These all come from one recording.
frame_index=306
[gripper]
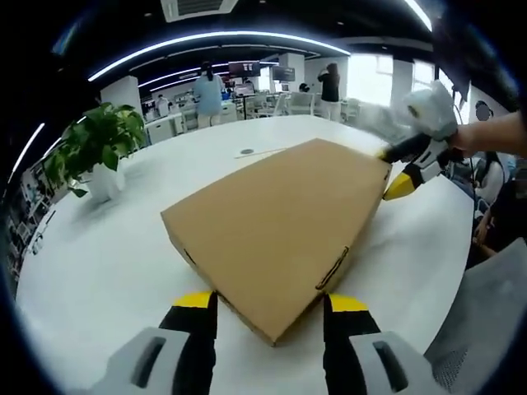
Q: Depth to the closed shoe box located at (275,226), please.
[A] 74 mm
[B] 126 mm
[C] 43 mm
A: [B] 126 mm
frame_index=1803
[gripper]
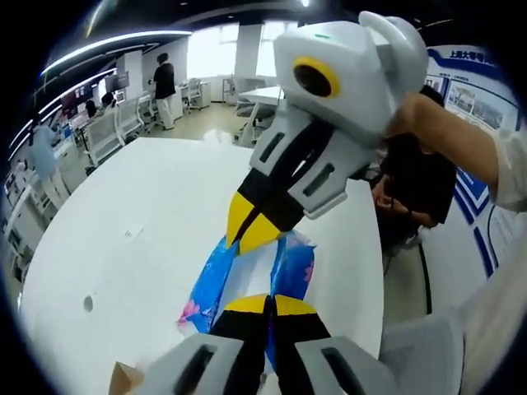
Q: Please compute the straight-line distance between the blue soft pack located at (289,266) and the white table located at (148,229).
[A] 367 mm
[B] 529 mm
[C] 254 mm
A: [A] 367 mm
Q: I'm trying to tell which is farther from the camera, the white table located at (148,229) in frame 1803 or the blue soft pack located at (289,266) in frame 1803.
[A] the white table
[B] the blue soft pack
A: [A] the white table
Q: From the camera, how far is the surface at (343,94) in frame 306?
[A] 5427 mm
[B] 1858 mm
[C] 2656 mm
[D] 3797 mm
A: [D] 3797 mm
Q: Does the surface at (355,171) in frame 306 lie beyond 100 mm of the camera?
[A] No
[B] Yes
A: [B] Yes
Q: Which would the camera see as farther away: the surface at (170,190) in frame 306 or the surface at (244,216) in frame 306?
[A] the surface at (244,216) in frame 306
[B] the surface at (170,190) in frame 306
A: [B] the surface at (170,190) in frame 306
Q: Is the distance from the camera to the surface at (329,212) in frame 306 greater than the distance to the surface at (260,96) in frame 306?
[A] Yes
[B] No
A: [B] No
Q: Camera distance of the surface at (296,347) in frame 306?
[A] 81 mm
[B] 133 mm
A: [B] 133 mm
